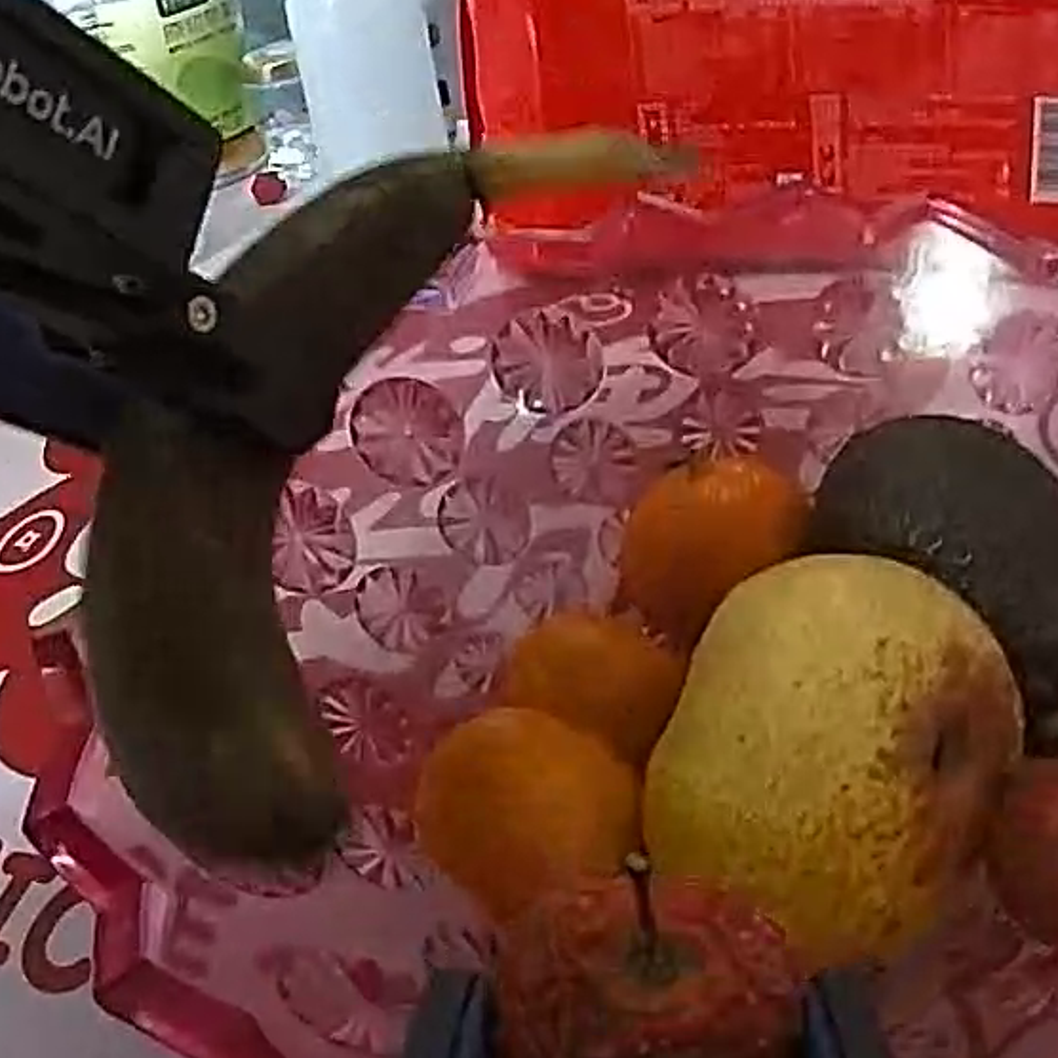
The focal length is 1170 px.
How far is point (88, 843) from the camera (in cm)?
16.4
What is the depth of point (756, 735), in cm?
17.3
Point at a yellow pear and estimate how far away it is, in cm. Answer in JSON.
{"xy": [832, 760], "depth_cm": 16.8}
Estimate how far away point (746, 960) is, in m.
0.109
